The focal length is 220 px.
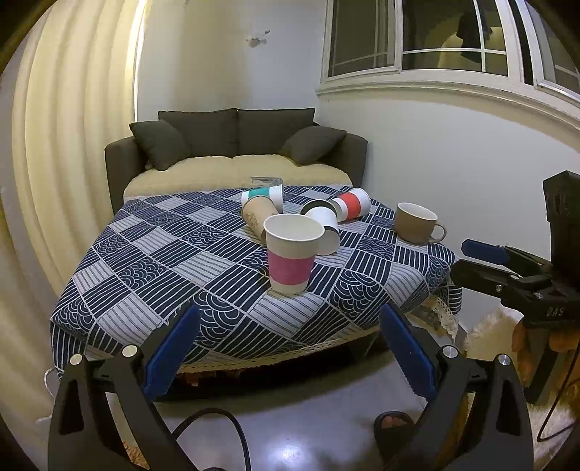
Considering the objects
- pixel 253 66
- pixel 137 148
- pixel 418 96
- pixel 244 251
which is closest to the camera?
pixel 244 251

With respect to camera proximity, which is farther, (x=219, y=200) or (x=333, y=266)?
(x=219, y=200)

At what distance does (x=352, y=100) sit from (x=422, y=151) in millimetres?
609

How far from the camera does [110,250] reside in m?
0.34

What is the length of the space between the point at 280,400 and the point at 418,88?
1244mm

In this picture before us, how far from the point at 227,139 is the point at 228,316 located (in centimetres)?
133.0

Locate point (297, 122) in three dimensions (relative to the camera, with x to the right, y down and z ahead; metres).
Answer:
(0.043, -0.796, 1.341)

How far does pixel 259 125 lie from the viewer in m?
1.32

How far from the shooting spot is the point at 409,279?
35.0cm

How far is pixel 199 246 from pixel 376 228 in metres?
0.39

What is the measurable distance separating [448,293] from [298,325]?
15.61 inches

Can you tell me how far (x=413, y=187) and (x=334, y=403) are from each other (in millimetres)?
881

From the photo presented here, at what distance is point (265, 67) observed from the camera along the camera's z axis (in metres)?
1.24

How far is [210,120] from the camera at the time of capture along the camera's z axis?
1.21m

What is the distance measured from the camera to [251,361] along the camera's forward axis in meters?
0.30

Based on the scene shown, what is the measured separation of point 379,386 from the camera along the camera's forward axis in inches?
21.43

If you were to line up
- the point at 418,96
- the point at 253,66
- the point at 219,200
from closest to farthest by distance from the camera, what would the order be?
the point at 219,200 → the point at 418,96 → the point at 253,66

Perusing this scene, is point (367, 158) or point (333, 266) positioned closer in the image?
point (333, 266)

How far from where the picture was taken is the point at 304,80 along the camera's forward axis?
4.492 feet

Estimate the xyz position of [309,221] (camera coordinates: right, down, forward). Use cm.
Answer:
(2.5, -2.7, 29.3)

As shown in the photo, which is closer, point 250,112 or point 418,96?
point 418,96

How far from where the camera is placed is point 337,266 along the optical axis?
35.6 cm

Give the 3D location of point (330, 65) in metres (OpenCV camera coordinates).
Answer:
(0.286, -1.282, 1.231)
